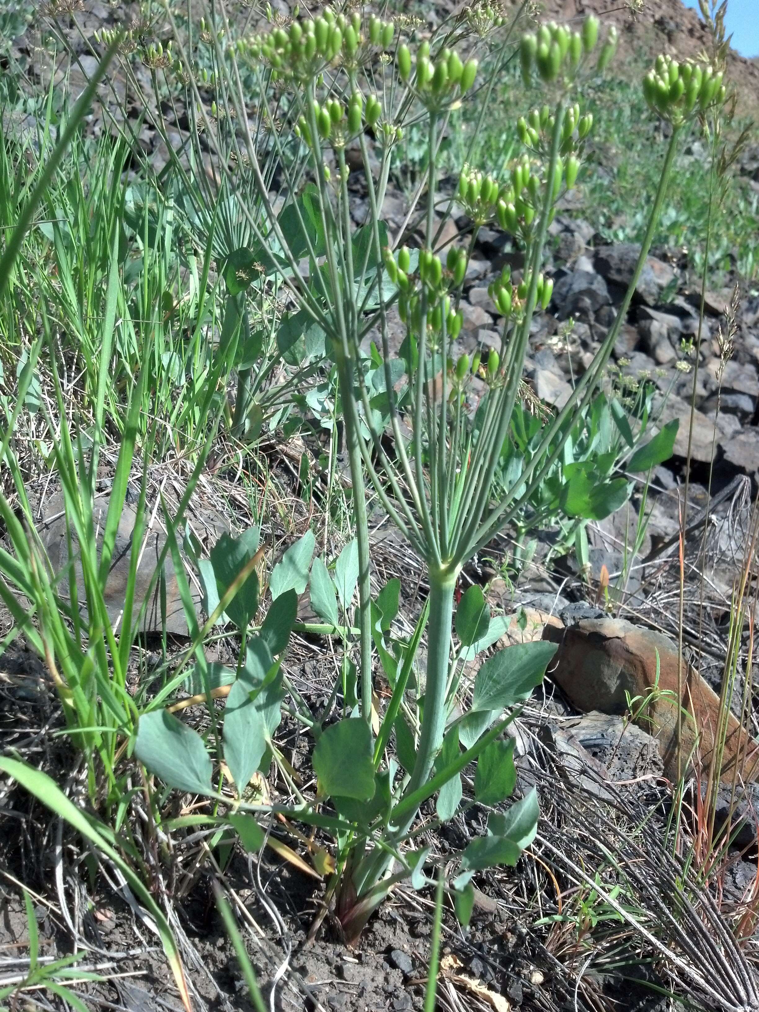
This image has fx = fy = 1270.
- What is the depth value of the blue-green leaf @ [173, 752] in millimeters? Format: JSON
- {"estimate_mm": 743}
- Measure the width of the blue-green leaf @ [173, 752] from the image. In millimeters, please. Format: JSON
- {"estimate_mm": 36}
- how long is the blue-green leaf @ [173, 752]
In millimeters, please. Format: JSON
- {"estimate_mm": 61}
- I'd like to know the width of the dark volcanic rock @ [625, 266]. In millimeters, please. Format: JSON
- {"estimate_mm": 85}
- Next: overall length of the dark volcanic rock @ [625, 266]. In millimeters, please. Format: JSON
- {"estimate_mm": 155}
